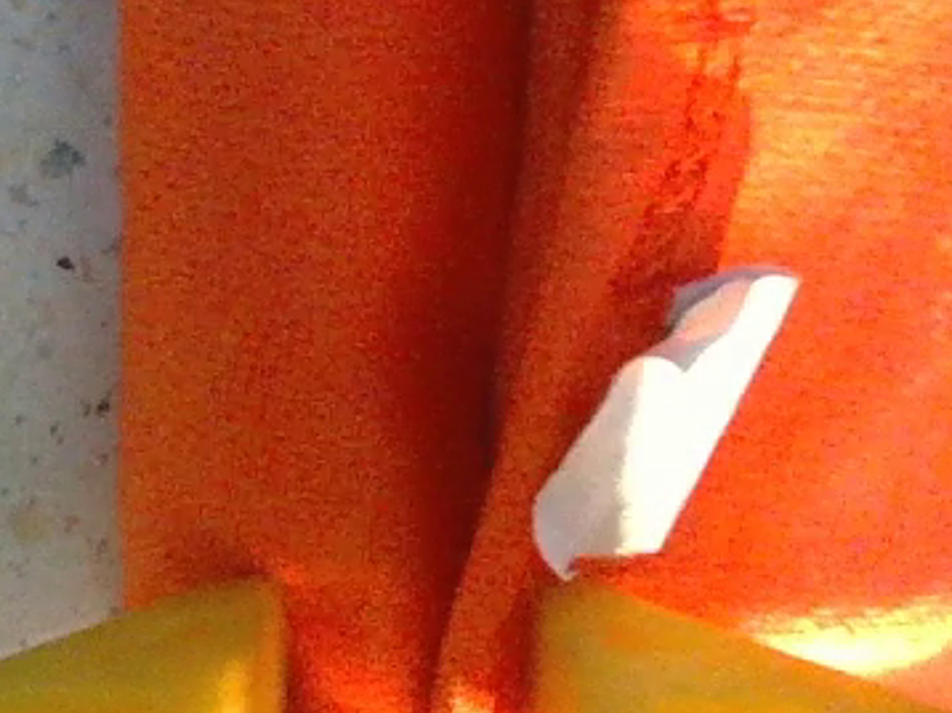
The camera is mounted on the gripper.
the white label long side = 3.1 cm
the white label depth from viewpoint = 8.5 cm
